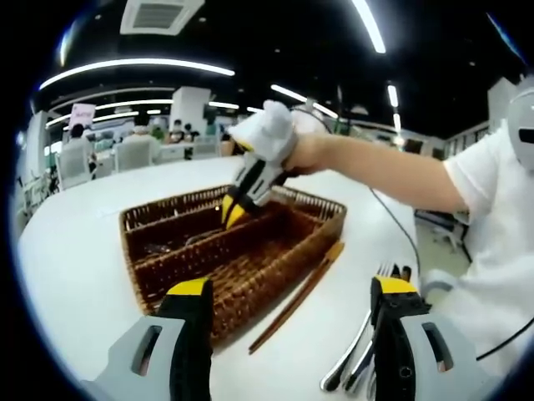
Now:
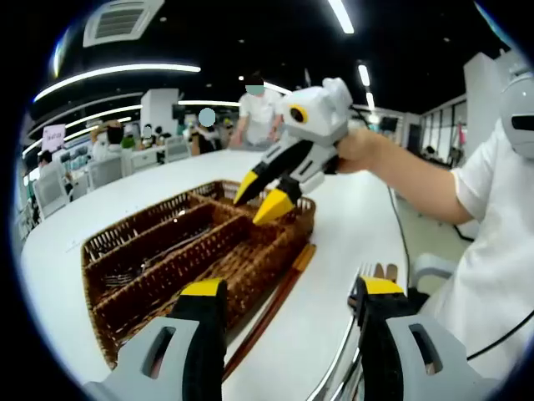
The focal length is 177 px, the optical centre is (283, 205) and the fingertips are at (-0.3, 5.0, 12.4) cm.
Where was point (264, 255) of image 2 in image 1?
[297, 247]
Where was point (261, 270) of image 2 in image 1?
[294, 259]
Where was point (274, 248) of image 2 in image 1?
[306, 242]
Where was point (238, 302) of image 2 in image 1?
[269, 286]
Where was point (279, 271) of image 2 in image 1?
[311, 261]
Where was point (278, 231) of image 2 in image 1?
[316, 226]
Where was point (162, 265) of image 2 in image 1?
[203, 243]
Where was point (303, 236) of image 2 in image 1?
[333, 235]
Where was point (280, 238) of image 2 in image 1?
[315, 233]
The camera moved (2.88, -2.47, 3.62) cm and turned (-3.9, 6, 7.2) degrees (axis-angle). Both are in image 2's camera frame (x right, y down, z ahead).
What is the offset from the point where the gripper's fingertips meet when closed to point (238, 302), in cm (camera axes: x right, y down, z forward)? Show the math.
Match in image 1: (269, 286)
Lens distortion: too large to triangulate
Depth by eye ≈ 14.0 cm
Right of the camera ≈ -4.1 cm
Down from the camera ≈ 8.7 cm
Offset = (right, down, depth) - fingertips = (-4.1, 8.7, 14.0) - (-0.3, 5.0, 12.4) = (-3.8, 3.7, 1.6) cm
Would the fingertips close on that exact spot? no
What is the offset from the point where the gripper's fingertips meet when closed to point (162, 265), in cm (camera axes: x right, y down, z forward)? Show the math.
Match in image 1: (203, 243)
Lens distortion: too large to triangulate
Depth by eye ≈ 14.8 cm
Right of the camera ≈ -13.0 cm
Down from the camera ≈ 6.3 cm
Offset = (right, down, depth) - fingertips = (-13.0, 6.3, 14.8) - (-0.3, 5.0, 12.4) = (-12.7, 1.3, 2.4) cm
Would the fingertips close on that exact spot? no
